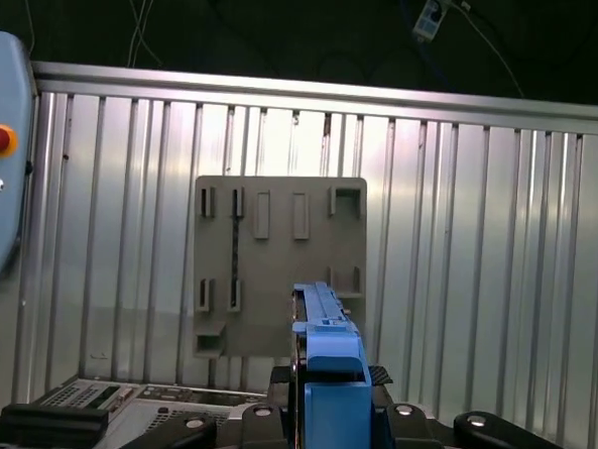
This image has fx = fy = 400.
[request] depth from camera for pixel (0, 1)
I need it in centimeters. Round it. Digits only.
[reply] 134
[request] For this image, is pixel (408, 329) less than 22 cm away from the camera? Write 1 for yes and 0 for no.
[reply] 0
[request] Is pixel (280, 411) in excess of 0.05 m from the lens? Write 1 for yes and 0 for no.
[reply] 1
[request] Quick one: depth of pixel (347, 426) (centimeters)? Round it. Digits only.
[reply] 12
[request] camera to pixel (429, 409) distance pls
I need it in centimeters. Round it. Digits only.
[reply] 49
